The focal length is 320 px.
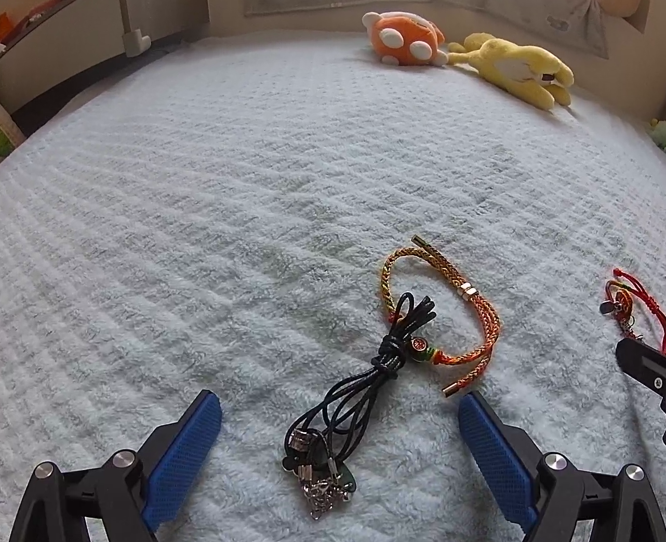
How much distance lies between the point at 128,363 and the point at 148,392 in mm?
18

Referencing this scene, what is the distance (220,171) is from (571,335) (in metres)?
0.227

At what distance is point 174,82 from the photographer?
382 mm

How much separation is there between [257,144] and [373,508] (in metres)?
0.229

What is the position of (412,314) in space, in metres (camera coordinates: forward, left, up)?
(0.119, -0.031, -0.017)

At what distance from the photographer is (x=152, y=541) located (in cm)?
3.8

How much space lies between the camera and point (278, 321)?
4.95 inches

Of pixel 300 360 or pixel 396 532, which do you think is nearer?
pixel 396 532

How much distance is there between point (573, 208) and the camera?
0.644ft

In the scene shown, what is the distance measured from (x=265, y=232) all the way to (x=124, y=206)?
110 mm

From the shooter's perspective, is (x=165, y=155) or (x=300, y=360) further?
(x=165, y=155)

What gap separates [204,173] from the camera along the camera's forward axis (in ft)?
0.643

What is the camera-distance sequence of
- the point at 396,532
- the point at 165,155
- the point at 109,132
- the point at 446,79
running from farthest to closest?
1. the point at 446,79
2. the point at 109,132
3. the point at 165,155
4. the point at 396,532

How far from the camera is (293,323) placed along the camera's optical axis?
0.125 metres

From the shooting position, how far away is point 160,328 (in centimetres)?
12.2

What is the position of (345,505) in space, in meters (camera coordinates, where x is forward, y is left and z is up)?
(0.082, -0.004, -0.074)

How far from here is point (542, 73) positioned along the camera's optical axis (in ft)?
1.162
